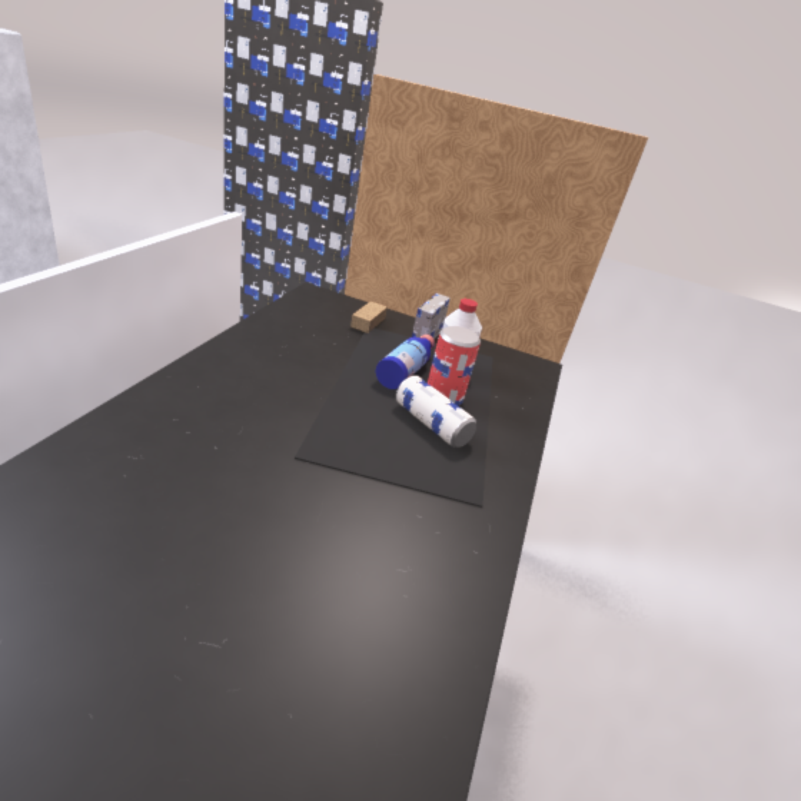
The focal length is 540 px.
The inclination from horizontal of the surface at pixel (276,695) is 0 deg.
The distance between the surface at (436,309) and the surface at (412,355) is 6 inches.
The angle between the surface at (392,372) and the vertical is 1 deg.
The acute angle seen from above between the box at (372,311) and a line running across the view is 68 deg.
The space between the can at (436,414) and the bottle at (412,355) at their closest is 1 inch.
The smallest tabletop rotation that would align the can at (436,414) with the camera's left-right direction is 50 deg.
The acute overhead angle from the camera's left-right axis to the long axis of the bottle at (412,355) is 64 deg.
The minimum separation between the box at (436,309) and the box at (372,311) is 3 inches.
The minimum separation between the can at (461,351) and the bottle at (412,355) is 1 inch.
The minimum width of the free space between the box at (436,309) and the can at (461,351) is 5 inches.
